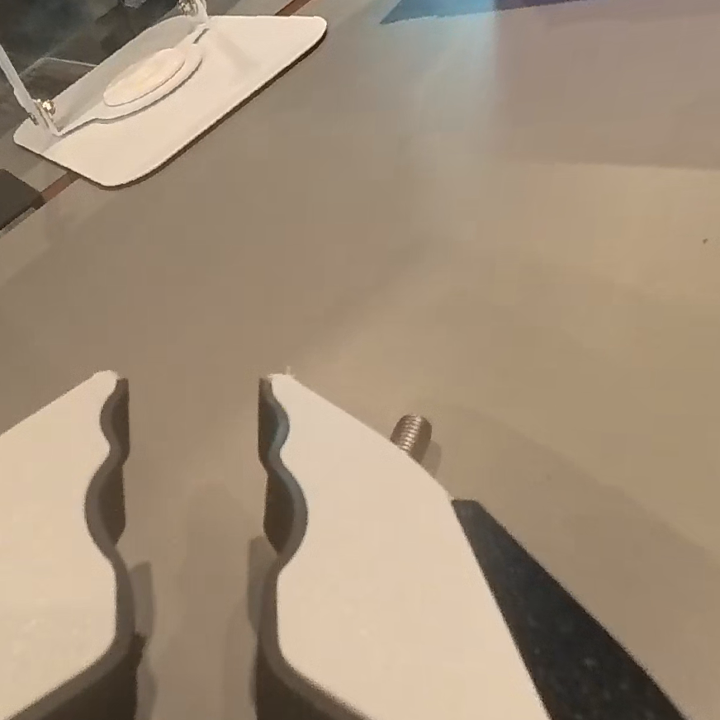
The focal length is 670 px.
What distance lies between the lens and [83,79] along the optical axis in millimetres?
514

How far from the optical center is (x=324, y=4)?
459 millimetres

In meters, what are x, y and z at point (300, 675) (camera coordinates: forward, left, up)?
(0.068, 0.007, -0.034)

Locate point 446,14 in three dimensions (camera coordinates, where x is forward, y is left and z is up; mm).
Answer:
(384, -36, 173)

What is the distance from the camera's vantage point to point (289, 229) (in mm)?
289

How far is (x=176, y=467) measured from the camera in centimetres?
21.0

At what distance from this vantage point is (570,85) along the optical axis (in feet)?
0.984

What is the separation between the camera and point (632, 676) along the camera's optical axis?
7.6 centimetres

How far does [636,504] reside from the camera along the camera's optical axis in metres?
0.168

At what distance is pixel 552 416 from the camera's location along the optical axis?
19.1cm

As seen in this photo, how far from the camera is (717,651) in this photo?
14.3 centimetres

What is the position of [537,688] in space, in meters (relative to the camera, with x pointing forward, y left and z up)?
(0.072, -0.017, -0.034)
